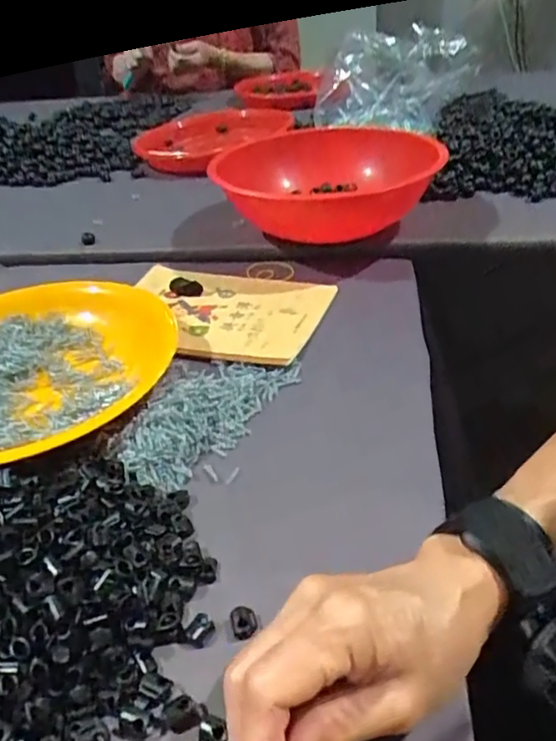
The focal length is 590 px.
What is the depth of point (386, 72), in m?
0.732
